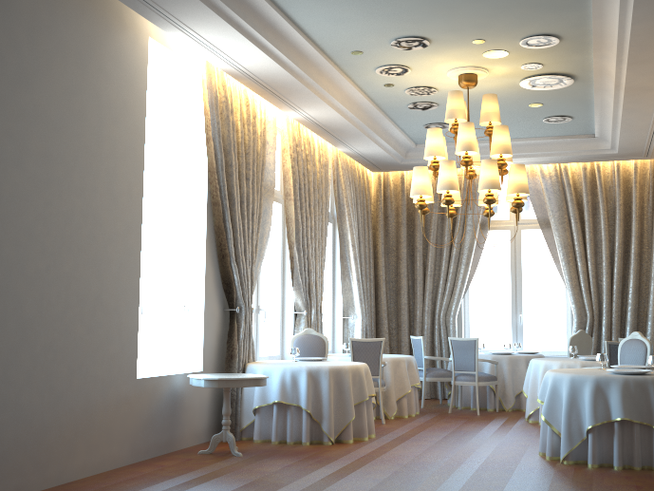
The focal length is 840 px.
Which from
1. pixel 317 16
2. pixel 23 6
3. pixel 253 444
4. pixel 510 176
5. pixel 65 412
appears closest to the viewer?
pixel 23 6

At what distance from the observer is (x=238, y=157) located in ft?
32.5

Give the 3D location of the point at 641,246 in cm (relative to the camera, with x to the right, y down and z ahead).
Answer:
(528, 1, 1409)

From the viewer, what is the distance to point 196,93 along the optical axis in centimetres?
952

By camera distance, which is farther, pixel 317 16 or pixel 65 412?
pixel 317 16

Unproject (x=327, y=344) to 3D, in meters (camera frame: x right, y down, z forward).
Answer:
(0.00, 1.29, 11.06)

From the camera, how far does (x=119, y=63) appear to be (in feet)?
25.2

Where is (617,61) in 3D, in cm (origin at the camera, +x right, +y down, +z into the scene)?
(313, -198, 898)

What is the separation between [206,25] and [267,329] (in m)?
5.30

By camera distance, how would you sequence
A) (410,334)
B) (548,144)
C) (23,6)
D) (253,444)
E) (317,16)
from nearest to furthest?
(23,6) < (317,16) < (253,444) < (548,144) < (410,334)

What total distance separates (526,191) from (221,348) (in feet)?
12.8

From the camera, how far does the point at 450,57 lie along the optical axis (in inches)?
376

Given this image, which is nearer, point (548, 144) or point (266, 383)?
point (266, 383)

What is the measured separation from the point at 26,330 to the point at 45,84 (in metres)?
1.92

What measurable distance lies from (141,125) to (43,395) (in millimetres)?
2766

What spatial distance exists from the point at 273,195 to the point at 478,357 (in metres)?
4.41

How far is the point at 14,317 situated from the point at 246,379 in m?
2.59

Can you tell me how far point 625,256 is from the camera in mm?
14150

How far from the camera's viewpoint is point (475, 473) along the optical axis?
7.39 metres

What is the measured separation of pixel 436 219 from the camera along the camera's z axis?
14992 mm

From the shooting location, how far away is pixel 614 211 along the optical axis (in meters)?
14.3

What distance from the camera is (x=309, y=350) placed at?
11.0 m
